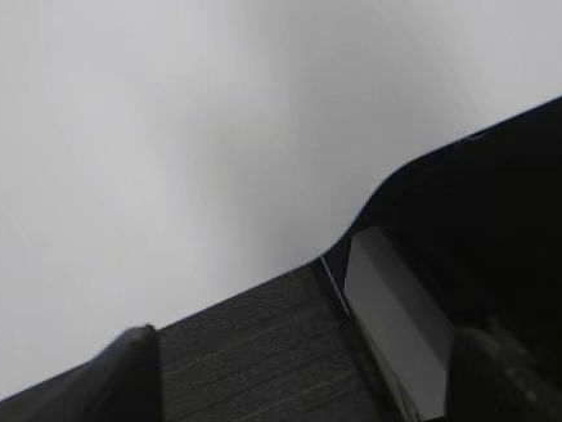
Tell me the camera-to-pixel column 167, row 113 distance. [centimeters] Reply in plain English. 26.1 cm or so.
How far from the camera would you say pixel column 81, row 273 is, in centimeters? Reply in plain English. 27.9 cm.
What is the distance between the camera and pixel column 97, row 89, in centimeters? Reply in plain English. Maybe 25.8 cm.
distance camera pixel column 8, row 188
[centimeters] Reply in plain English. Depth: 26.9 cm.
